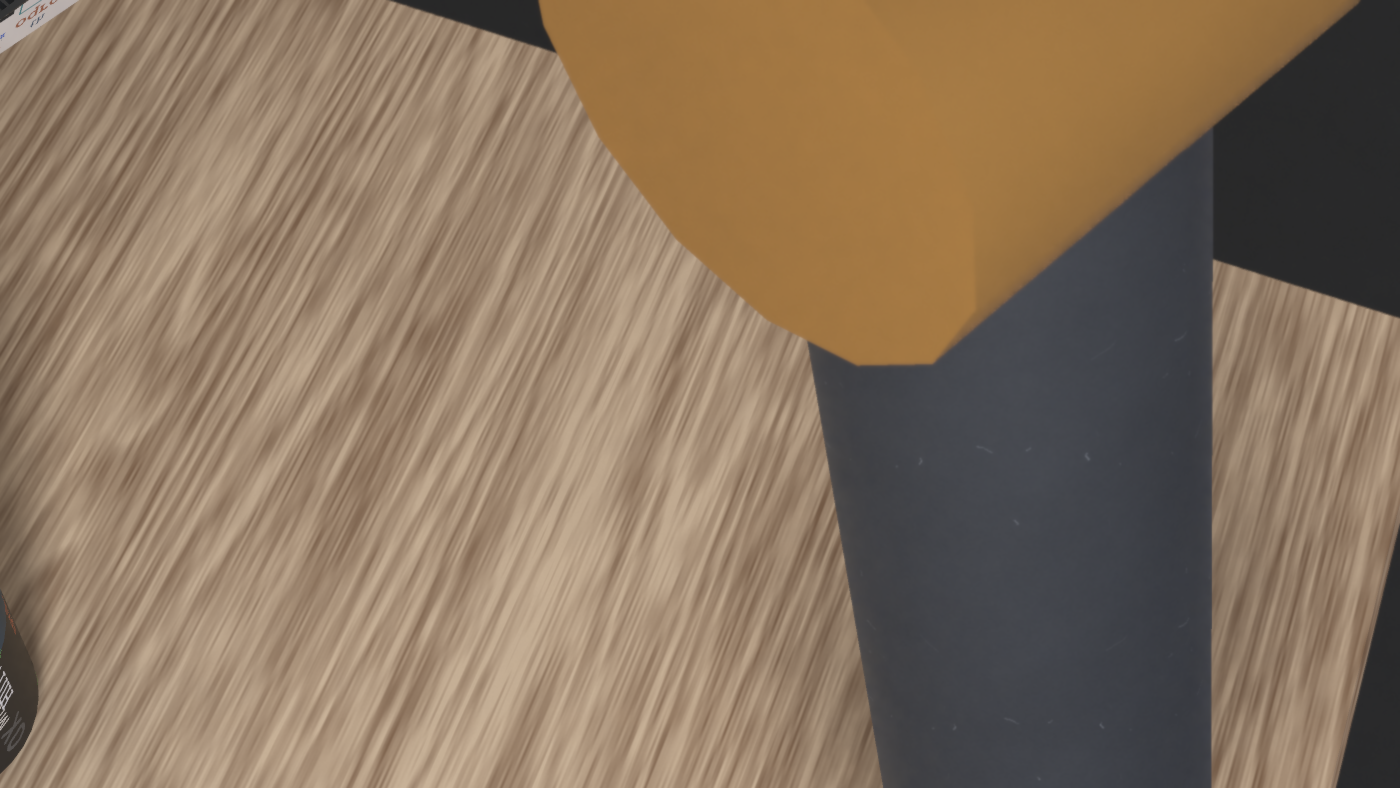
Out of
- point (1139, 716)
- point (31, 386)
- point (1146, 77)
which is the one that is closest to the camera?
point (1146, 77)

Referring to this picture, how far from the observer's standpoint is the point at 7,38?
84.0 cm

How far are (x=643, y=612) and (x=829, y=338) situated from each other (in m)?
0.462

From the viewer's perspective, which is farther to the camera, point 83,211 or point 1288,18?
point 83,211

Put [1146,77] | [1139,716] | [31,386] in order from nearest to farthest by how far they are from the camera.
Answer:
[1146,77]
[1139,716]
[31,386]

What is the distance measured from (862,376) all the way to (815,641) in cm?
42.6

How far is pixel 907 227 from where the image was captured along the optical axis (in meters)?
0.339

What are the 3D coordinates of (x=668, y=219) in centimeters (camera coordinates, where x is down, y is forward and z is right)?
(-2.7, 39.3, -0.5)

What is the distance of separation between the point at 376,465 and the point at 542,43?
51.54 inches

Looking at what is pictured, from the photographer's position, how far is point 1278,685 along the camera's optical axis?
82.6cm

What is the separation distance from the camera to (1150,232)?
15.06 inches

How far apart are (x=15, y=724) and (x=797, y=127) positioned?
50.6 centimetres

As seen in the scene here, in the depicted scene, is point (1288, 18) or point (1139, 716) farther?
point (1139, 716)

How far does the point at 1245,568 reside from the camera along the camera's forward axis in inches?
33.37

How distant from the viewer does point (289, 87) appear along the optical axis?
3.063 ft

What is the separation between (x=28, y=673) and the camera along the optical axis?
783 mm

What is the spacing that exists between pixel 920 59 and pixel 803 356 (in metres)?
0.570

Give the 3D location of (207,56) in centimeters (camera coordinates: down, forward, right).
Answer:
(-12.6, 93.9, -18.4)

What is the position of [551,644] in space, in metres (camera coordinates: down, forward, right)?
(0.082, 0.822, -0.049)

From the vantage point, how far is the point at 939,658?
45.7cm

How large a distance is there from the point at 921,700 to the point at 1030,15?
184mm

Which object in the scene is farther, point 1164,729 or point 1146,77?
point 1164,729

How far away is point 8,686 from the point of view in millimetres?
761
